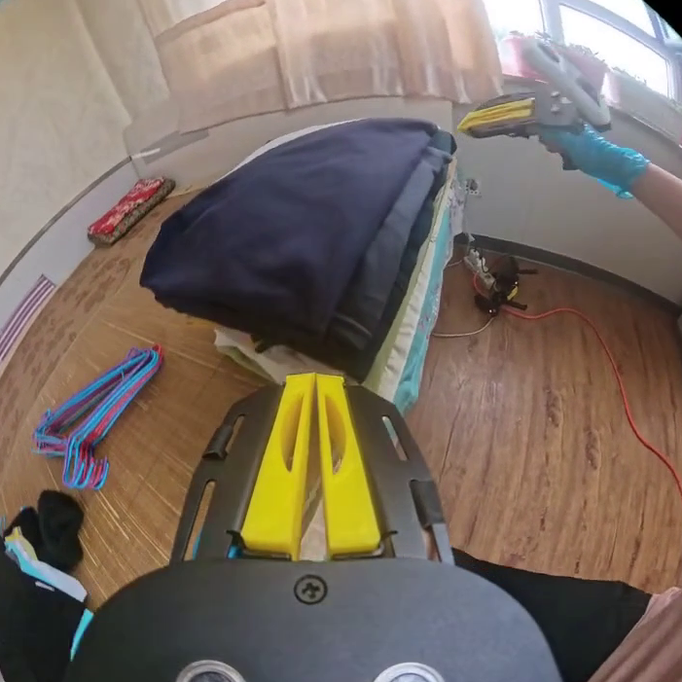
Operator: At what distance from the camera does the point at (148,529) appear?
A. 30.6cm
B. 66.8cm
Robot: A. 30.6cm
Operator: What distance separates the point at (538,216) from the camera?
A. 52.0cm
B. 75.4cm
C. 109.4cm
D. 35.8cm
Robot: C. 109.4cm
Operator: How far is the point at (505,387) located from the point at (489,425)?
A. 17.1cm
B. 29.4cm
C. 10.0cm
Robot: A. 17.1cm
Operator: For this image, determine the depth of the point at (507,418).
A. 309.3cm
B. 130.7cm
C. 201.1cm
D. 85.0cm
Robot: D. 85.0cm
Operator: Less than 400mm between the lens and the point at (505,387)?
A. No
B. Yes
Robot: A. No
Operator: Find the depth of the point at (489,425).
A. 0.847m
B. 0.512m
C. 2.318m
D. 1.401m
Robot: A. 0.847m
